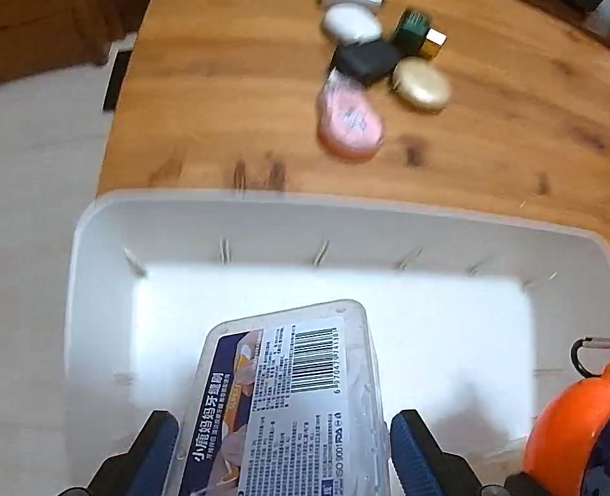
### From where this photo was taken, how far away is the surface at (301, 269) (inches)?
The estimated depth of the surface at (301, 269) from the camera is 10.1 in.

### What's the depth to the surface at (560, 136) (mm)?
In this image, the depth of the surface at (560, 136) is roughly 347 mm.

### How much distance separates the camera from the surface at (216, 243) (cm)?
The surface at (216, 243) sits 22.0 cm from the camera.

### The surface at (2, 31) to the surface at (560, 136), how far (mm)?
distance from the surface at (2, 31) to the surface at (560, 136) is roughly 1308 mm

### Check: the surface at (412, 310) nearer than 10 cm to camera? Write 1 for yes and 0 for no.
0

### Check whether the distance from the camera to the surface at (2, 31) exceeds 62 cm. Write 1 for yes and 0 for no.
1

